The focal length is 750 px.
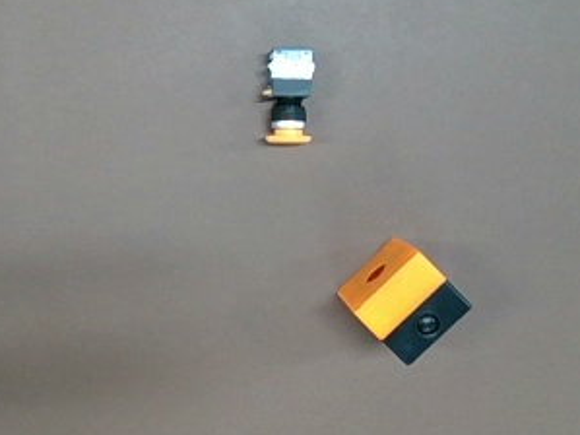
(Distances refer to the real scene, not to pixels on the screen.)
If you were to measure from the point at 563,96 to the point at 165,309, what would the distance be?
391 millimetres

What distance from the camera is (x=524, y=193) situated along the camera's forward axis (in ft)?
2.276

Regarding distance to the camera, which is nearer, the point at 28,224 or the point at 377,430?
the point at 28,224

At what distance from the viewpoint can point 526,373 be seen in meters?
0.718

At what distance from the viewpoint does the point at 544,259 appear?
2.312ft

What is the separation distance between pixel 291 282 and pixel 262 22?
0.227 m

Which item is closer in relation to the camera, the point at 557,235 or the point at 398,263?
the point at 398,263

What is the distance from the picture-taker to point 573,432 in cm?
73.2

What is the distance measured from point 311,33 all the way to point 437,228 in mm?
202

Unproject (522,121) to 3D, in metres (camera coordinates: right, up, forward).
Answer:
(0.197, 0.082, 0.684)

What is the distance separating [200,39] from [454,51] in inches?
8.51

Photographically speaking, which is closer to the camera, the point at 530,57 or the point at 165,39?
the point at 165,39

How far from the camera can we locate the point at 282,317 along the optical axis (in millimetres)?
680

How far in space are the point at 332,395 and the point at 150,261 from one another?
20.8 centimetres

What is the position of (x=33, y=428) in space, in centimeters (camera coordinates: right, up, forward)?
(-23.6, -19.5, 66.3)

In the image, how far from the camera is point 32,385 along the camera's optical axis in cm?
65.7

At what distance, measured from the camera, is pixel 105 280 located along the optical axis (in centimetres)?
65.4

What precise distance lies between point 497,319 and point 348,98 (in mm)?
242

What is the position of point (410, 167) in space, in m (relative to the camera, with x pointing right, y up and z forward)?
(0.102, 0.042, 0.677)

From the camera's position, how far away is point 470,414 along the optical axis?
0.717m

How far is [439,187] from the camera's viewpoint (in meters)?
0.683
